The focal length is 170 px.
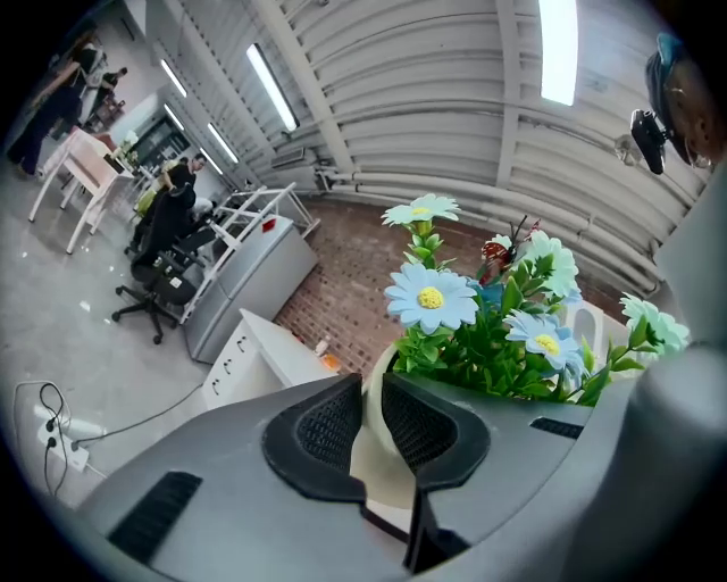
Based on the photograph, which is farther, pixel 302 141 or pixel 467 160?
pixel 302 141

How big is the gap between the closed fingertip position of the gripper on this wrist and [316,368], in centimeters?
106.5

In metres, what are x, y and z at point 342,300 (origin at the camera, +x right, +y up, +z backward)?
(-0.222, -0.099, -1.552)

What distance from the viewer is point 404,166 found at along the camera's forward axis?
5.685 ft

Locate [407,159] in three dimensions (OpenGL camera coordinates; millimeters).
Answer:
(455, 1471, -1641)

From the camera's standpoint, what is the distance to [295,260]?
156.8cm

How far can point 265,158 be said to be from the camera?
9.255 feet

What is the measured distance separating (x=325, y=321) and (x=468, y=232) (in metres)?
1.585

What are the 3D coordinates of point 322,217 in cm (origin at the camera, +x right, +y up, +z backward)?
(-65.0, 105.0, -234.2)

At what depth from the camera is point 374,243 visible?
1757 mm

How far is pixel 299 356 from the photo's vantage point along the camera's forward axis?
102.3 centimetres

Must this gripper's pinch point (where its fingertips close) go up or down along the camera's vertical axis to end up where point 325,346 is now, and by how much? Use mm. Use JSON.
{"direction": "down", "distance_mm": 395}

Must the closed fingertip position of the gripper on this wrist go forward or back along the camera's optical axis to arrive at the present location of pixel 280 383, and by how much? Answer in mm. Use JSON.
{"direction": "forward", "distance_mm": 881}

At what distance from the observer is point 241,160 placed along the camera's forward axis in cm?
316.0

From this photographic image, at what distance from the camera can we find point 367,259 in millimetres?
1683

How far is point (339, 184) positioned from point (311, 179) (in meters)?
0.628

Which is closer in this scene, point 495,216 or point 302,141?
point 495,216

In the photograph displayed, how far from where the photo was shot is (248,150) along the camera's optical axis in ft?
9.317

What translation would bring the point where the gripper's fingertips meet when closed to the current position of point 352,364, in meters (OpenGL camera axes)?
(-0.116, -0.516, -1.138)

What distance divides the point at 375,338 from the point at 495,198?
149.6cm

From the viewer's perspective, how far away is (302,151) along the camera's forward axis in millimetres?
2049

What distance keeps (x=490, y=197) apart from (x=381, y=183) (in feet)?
3.770

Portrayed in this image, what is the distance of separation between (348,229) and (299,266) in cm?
77.4

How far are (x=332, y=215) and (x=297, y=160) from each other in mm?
1155

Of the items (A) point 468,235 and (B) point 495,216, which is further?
(A) point 468,235
